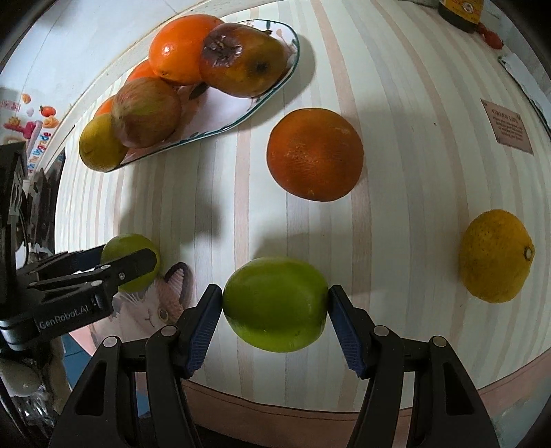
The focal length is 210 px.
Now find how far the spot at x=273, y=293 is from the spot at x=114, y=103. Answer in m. 0.194 metres
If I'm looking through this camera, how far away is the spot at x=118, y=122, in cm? 12.5 centimetres
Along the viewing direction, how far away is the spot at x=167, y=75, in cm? 12.9 centimetres
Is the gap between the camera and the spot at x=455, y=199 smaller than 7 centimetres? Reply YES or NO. NO
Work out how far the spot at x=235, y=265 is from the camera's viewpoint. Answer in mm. 158 millimetres
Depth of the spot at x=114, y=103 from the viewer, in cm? 11.7 centimetres
